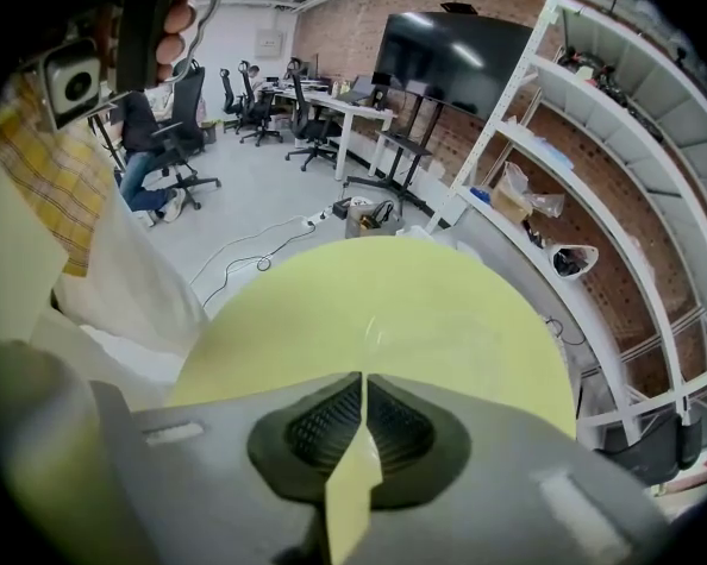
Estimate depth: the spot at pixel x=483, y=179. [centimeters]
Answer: about 123 centimeters
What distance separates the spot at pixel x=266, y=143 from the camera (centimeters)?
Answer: about 216 centimeters
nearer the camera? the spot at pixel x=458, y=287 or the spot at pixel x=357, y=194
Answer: the spot at pixel x=458, y=287
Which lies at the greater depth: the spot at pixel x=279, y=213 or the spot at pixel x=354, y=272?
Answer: the spot at pixel x=279, y=213
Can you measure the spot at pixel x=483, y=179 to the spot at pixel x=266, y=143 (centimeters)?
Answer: about 285 centimeters
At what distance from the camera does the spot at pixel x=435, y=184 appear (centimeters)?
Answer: about 166 centimeters
